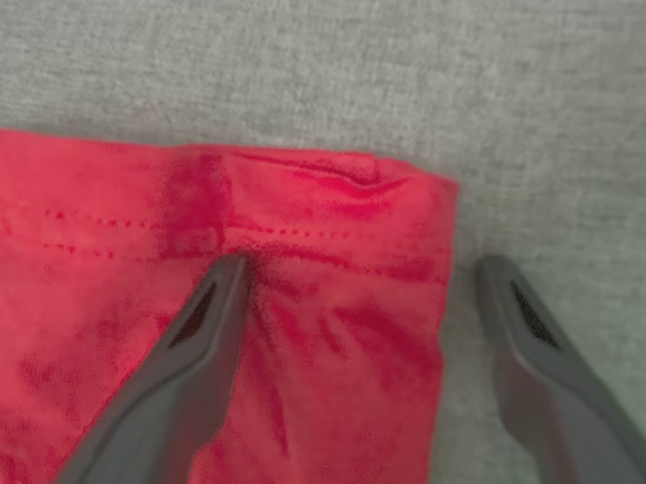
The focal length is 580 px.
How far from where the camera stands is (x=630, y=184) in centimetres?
10.9

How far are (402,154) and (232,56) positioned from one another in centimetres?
4.6

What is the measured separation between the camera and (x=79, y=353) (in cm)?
12.7

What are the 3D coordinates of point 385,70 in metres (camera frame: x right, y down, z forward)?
(0.014, -0.037, 0.123)

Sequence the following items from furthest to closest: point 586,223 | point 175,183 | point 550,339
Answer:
point 175,183 → point 586,223 → point 550,339

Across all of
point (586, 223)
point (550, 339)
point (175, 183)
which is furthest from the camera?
point (175, 183)

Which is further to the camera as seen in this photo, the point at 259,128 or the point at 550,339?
the point at 259,128

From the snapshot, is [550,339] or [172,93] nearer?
[550,339]

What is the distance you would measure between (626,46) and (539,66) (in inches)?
0.69

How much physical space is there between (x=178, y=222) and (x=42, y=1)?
2.76 inches

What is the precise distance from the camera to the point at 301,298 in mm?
122

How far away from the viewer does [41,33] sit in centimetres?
14.6

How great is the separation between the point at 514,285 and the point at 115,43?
109mm

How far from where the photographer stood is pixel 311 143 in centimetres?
12.3

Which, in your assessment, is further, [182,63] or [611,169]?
[182,63]

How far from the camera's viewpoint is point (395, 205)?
0.393 ft

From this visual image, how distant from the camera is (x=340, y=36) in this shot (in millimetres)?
127

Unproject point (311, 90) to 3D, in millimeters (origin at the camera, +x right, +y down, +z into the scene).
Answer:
(-3, -34, 127)

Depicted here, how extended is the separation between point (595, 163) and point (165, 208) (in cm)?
9.2

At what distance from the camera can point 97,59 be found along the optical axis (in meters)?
0.14

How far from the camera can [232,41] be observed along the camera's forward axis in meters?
0.13

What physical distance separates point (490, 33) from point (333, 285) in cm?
6.3

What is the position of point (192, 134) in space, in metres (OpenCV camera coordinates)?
(-0.030, -0.025, 0.132)
